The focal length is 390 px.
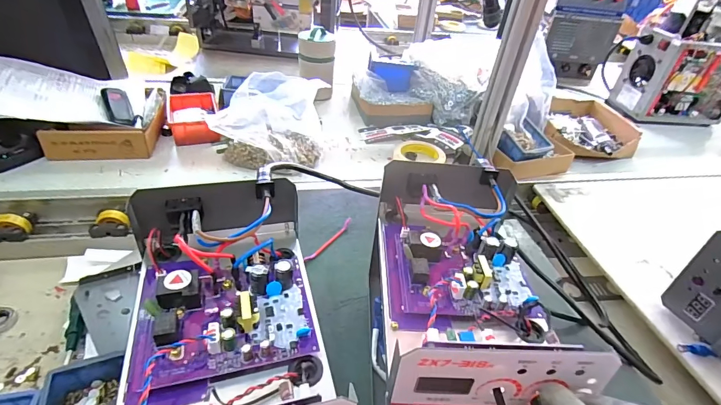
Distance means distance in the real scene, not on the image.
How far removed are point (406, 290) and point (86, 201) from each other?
592 millimetres

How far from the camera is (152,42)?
145.4 centimetres

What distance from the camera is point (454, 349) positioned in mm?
257

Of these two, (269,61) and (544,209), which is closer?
(544,209)

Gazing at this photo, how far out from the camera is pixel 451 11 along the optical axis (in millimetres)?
1961

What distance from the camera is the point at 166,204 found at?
1.177 feet

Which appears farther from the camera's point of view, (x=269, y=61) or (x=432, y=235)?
(x=269, y=61)

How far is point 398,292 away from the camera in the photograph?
361 millimetres

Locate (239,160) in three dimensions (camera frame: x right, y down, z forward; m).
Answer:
(-0.230, -0.080, 0.735)

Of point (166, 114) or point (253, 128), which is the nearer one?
point (253, 128)

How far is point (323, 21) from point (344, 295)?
40.29 inches

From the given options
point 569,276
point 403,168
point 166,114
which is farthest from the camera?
point 166,114

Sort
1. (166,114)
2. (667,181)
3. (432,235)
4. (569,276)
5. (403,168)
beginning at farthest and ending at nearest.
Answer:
(667,181), (166,114), (569,276), (403,168), (432,235)

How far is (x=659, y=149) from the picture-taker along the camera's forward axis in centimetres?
108.3

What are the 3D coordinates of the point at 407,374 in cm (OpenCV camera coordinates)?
(3.2, 11.6, 26.1)

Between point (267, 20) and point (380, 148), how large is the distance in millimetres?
720

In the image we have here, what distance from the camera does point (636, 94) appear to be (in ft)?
3.589

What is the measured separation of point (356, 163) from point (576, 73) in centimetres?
102.2

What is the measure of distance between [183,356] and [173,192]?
15.3cm

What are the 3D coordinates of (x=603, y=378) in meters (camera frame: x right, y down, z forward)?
(0.168, 0.122, 0.267)

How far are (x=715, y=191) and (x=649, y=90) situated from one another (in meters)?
0.316

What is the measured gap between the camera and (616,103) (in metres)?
1.149

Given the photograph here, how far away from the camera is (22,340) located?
1.707ft
